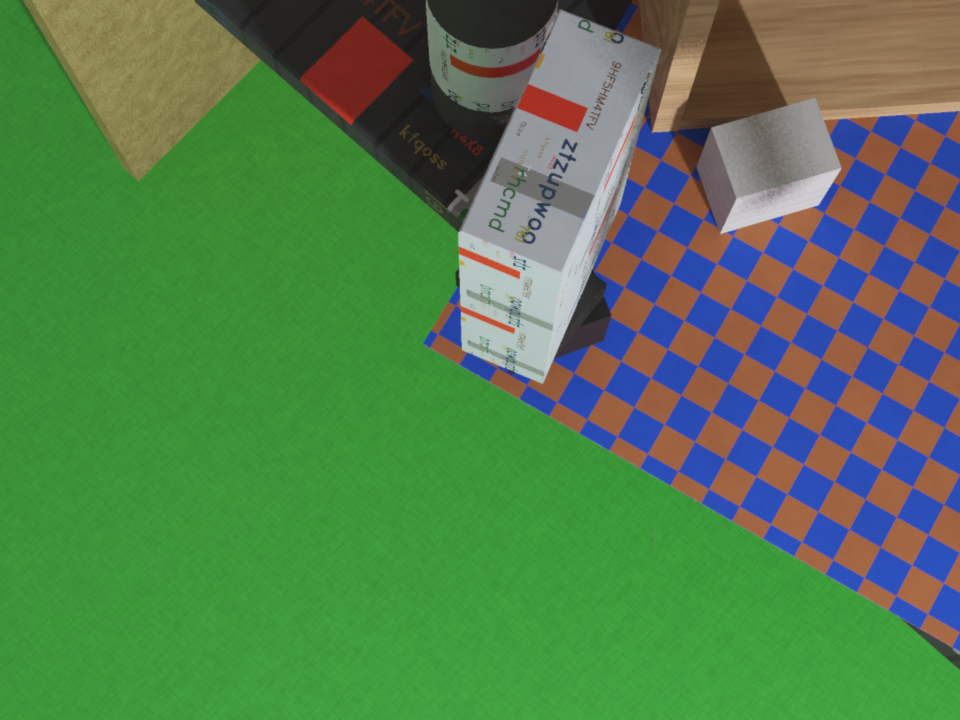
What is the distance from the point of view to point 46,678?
1.506 meters

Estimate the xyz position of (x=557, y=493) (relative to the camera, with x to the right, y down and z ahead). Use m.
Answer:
(0.072, 0.123, 1.545)

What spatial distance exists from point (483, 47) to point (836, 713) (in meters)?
0.942

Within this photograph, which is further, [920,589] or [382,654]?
[382,654]

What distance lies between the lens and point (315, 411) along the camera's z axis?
5.126 ft

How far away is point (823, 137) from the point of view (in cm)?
79.3

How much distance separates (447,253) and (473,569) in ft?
0.991

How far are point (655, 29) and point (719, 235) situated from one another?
0.352ft

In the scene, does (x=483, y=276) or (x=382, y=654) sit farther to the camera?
(x=382, y=654)

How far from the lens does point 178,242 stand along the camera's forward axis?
62.99 inches

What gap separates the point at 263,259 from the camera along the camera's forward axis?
62.85 inches

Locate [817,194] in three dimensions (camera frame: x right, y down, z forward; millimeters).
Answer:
(166, -81, 822)

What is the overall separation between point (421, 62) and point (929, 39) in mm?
259

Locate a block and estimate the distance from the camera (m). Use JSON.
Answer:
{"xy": [767, 165], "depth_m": 0.790}

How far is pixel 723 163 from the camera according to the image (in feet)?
2.595

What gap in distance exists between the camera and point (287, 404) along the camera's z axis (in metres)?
1.564

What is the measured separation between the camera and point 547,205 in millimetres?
583
